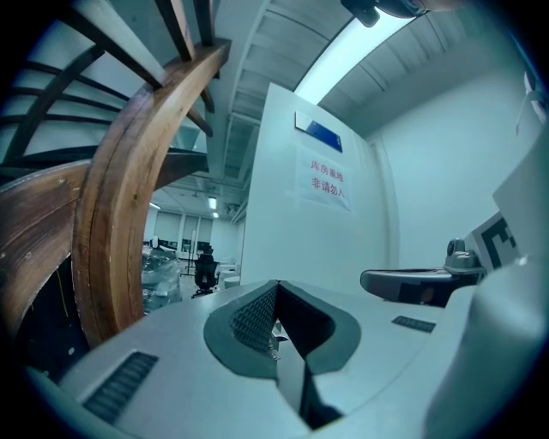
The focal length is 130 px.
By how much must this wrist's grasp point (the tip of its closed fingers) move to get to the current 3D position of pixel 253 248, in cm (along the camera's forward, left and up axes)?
(21.7, 6.6, -2.3)

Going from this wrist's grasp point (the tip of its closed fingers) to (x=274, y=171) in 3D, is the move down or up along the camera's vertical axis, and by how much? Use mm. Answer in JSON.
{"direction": "up", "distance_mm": 196}

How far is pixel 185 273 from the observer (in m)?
3.537

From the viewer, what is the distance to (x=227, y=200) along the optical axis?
10.207 feet

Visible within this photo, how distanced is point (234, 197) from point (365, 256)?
2.998 meters

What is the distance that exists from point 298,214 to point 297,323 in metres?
0.336

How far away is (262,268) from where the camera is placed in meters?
0.329

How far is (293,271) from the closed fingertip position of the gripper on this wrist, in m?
0.278

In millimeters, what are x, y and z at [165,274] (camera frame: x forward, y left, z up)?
(657, 716, -368)

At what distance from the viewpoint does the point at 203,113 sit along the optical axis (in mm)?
895

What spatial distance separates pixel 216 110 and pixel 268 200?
3.775ft

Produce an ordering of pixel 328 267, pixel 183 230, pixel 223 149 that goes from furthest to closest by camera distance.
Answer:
pixel 183 230 → pixel 223 149 → pixel 328 267

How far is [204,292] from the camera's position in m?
2.670

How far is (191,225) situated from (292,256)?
158.68 inches

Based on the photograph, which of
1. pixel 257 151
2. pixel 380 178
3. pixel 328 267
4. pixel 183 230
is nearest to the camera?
pixel 257 151

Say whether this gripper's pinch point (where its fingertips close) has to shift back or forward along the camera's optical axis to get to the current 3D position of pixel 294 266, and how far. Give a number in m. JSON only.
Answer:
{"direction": "forward", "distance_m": 0.258}

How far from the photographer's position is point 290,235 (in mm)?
376

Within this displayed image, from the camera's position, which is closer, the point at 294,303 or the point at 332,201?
the point at 294,303

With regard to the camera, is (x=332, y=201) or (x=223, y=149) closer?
(x=332, y=201)

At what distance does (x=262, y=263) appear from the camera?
0.330 metres

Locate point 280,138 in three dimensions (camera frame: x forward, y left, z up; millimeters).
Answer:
(412, -15, 281)

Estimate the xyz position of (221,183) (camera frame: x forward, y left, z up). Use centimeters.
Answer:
(245.4, 108.9, 69.9)

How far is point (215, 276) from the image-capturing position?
299.0 centimetres

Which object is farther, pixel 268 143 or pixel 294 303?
pixel 268 143

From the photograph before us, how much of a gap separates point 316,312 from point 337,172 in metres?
0.567

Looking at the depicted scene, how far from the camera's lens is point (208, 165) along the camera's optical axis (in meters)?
1.792

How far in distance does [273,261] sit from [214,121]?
1368 mm
